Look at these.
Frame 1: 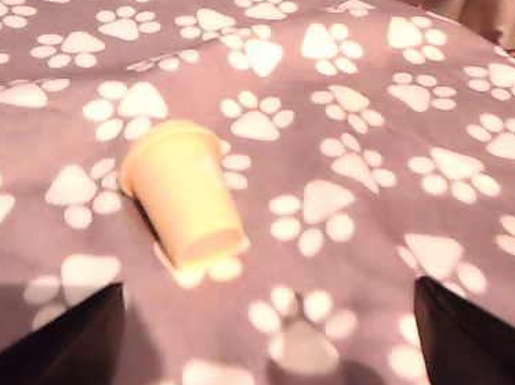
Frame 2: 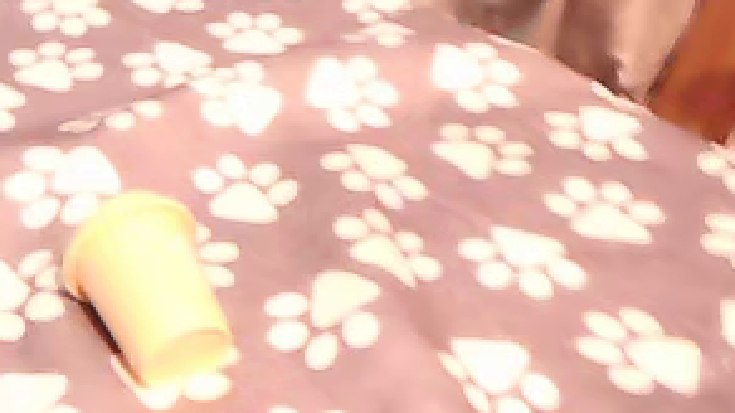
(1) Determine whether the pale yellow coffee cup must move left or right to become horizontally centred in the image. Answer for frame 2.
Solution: Right
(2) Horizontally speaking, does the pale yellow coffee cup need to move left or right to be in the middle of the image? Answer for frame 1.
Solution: Right
